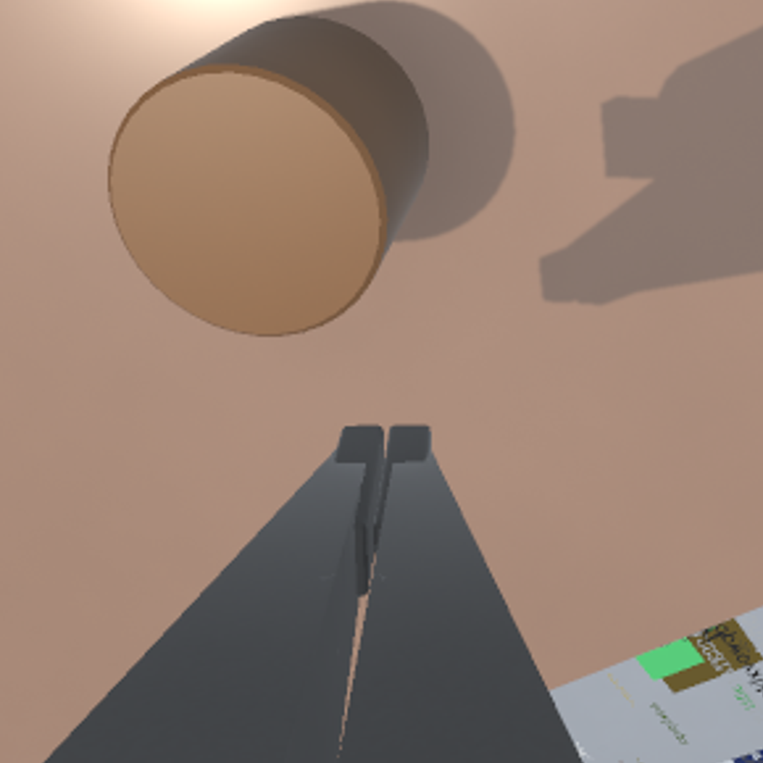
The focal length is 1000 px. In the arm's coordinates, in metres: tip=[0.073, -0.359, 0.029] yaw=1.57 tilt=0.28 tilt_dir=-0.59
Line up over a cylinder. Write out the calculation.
Cylinder: at (269, 174)
Spot straight below the gripper: (447, 286)
Gap right in the image ~ -0.022 m
Gap up in the image ~ 0.039 m
Image right, in the arm's axes = (cos(yaw), sin(yaw)) = (cos(1.57), sin(1.57)) = (0.001, 1.000)
Image up, in the arm's axes = (-sin(yaw), cos(yaw)) = (-1.000, 0.001)
Move = gap right * image right + gap up * image up = -0.022 * (0.001, 1.000) + 0.039 * (-1.000, 0.001) = (-0.039, -0.022) m
New position = tip + move = (0.073, -0.359) + (-0.039, -0.022) = (0.034, -0.381) m
Length of the move = sqrt((-0.039)**2 + (-0.022)**2) = 0.045 m
Lined up to begin with (within 0.02 m)? 0.045 >= 0.02, so no
